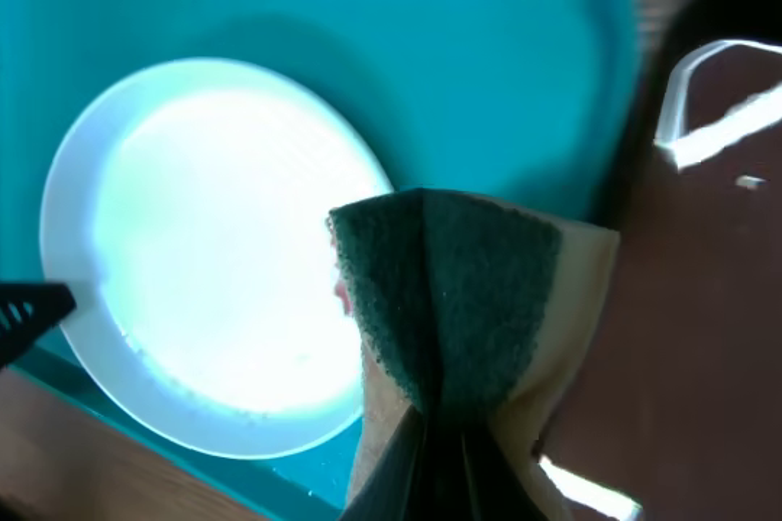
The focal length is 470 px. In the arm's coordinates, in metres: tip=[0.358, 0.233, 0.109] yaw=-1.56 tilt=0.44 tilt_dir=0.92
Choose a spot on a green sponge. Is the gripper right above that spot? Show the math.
Green sponge: at (448, 258)
Going straight down, the gripper lands at: (534, 301)
Error right in the picture ≈ 0.001 m
Error up in the picture ≈ 0.036 m
Picture right, in the arm's axes = (cos(yaw), sin(yaw)) = (cos(-1.56), sin(-1.56)) = (0.011, -1.000)
Picture up, in the arm's axes = (-sin(yaw), cos(yaw)) = (1.000, 0.011)
Move = error right × picture right + error up × picture up = 0.001 × (0.011, -1.000) + 0.036 × (1.000, 0.011) = (0.036, -0.001) m
Goal = tip + move = (0.358, 0.233) + (0.036, -0.001) = (0.394, 0.232) m
Length of the move = √(0.036² + (-0.001)²) = 0.036 m
Lined up (within 0.02 m)? 0.036 ≥ 0.02, so no
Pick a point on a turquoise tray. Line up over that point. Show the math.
Turquoise tray: at (480, 86)
Going straight down, the gripper lands at: (534, 301)
Error right in the picture ≈ -0.027 m
Error up in the picture ≈ 0.089 m
Picture right, in the arm's axes = (cos(yaw), sin(yaw)) = (cos(-1.56), sin(-1.56)) = (0.011, -1.000)
Picture up, in the arm's axes = (-sin(yaw), cos(yaw)) = (1.000, 0.011)
Move = error right × picture right + error up × picture up = -0.027 × (0.011, -1.000) + 0.089 × (1.000, 0.011) = (0.089, 0.028) m
Goal = tip + move = (0.358, 0.233) + (0.089, 0.028) = (0.447, 0.261) m
Length of the move = √(0.089² + 0.028²) = 0.093 m
Lined up to begin with (within 0.02 m)? 0.093 ≥ 0.02, so no
